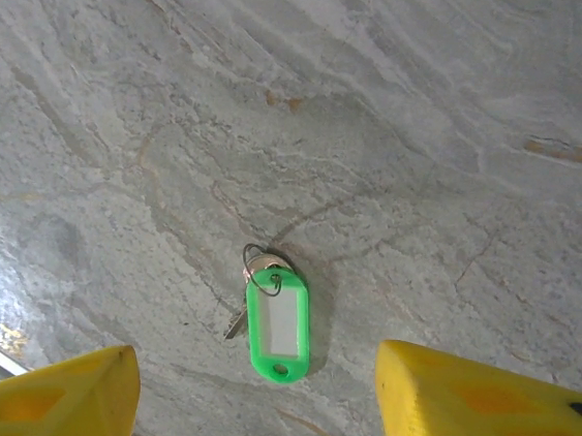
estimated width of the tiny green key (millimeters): 22
